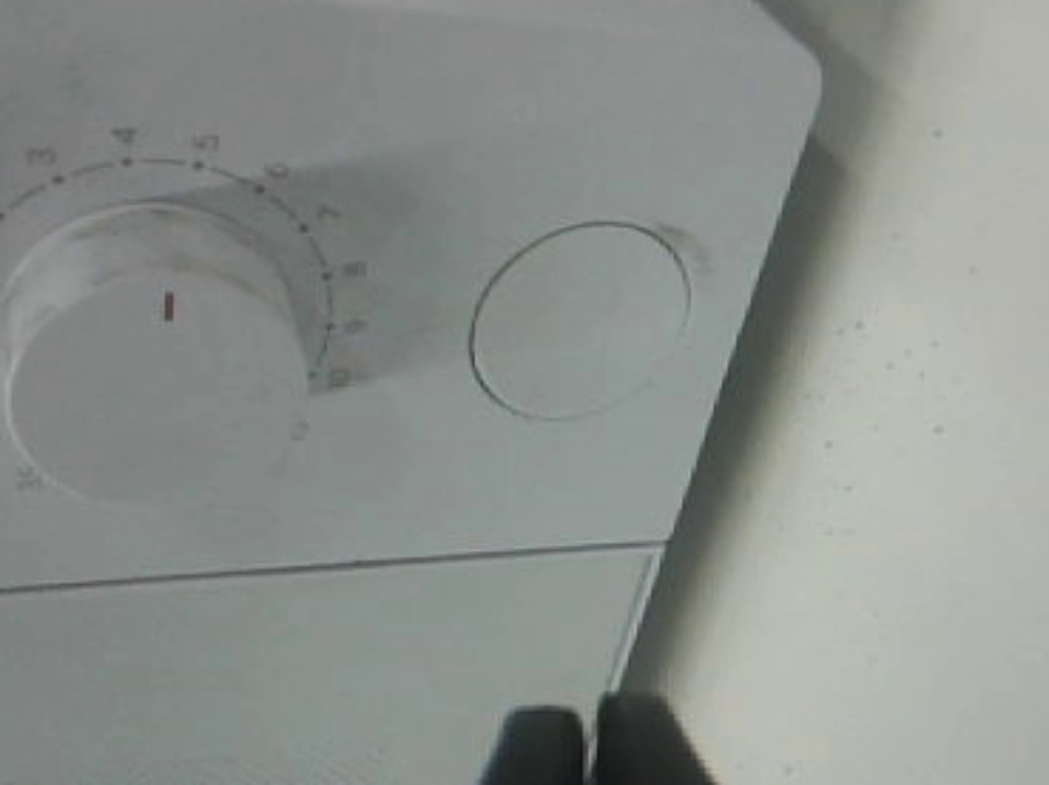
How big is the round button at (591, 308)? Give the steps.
Real size ≈ 3.4 cm
Opposite edges: (500, 400), (661, 239)
Apparent size = sqrt((661 - 500)^2 + (400 - 239)^2) = 228 px
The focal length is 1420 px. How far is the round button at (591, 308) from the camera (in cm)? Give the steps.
Distance from the camera = focal length * real size / apparent size = 1420 * 3.4 / 228 = 21.2 cm
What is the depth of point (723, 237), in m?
0.211
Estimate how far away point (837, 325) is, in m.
0.230
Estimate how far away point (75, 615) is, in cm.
20.9
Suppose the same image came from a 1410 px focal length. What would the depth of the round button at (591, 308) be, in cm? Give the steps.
Distance from the camera = focal length * real size / apparent size = 1410 * 3.4 / 228 = 21.0 cm
